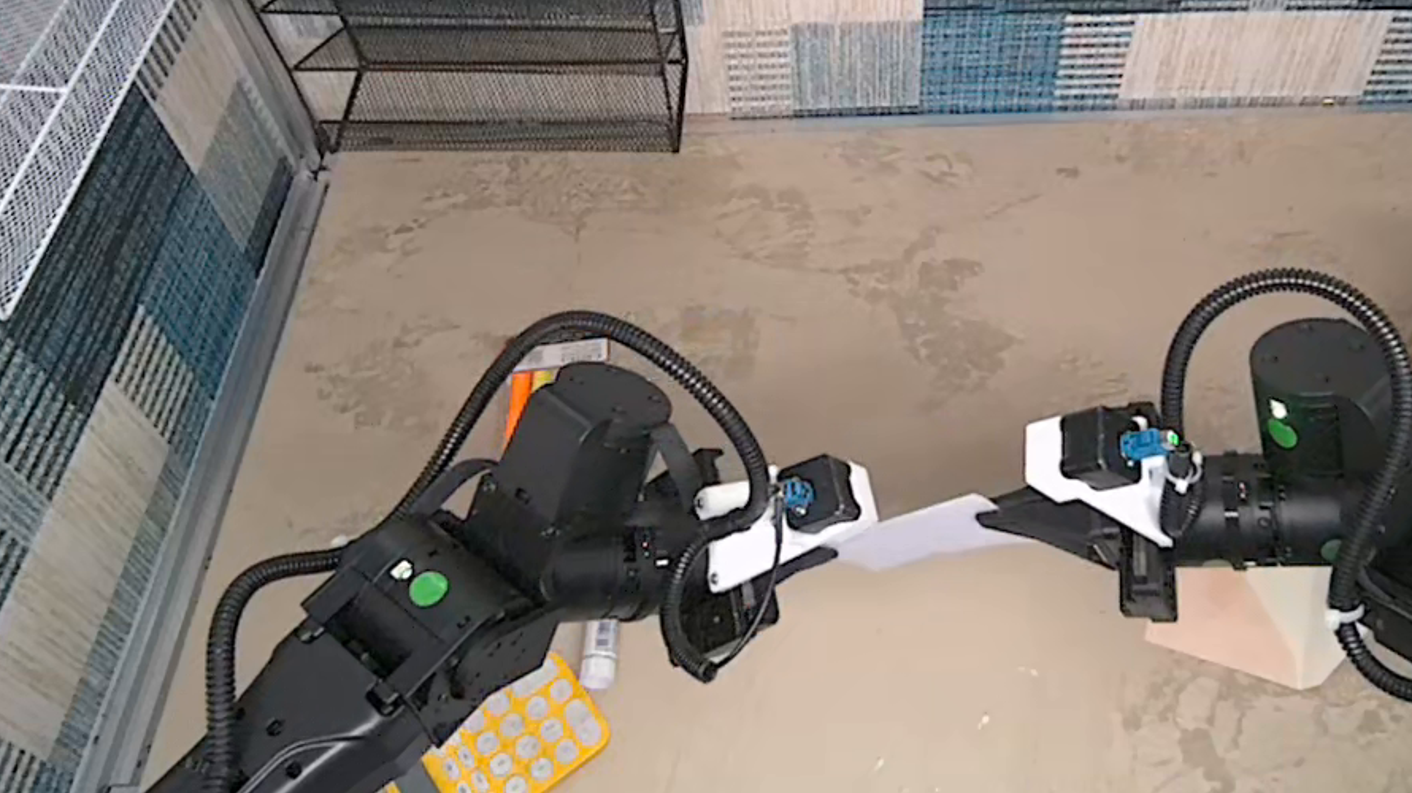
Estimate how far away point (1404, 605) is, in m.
0.524
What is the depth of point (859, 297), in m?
1.087
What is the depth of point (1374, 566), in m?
0.551
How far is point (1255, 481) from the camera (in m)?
0.600
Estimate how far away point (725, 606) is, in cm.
60.8
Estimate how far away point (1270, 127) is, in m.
1.228
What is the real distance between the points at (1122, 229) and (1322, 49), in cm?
28.7
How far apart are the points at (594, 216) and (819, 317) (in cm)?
25.1
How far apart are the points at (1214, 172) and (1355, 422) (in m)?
0.688
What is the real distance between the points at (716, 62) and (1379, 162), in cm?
66.4
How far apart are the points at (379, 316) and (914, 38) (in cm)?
56.7
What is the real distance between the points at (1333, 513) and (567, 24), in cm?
84.8
